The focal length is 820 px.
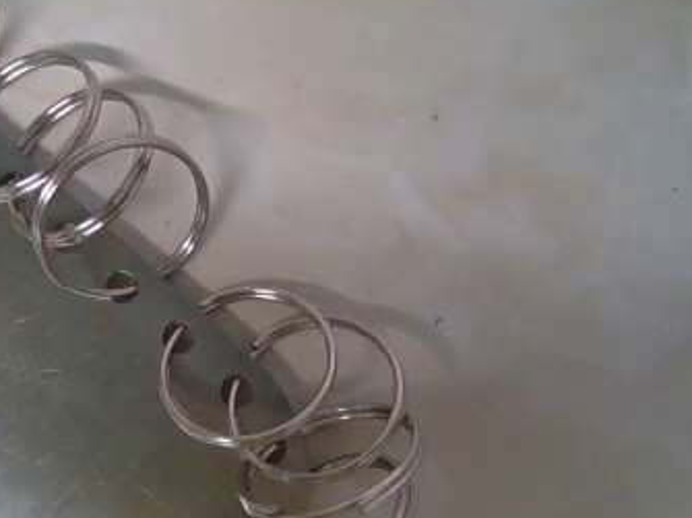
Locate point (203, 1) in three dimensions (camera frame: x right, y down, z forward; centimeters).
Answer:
(-2.0, -3.5, 11.3)

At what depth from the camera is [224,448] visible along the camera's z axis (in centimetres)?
10.4

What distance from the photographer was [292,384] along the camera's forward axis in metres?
0.11

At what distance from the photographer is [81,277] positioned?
0.348 feet

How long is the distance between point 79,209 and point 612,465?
0.08 meters

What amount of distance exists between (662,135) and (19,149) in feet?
0.28

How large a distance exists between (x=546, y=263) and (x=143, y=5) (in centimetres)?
6.4

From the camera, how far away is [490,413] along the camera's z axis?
4.23 inches

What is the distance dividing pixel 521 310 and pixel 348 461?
0.03 m

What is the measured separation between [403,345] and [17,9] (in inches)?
2.76

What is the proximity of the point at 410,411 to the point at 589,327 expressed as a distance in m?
0.03

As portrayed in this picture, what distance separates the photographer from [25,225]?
0.11 m

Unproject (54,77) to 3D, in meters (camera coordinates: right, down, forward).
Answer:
(-0.040, -0.025, 0.110)

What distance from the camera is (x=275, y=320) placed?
0.11 metres

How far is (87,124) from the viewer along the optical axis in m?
0.11

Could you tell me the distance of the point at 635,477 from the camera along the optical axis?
108 millimetres

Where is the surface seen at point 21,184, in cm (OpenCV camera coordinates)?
(-4.4, -1.0, 10.7)

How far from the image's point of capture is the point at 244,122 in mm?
111
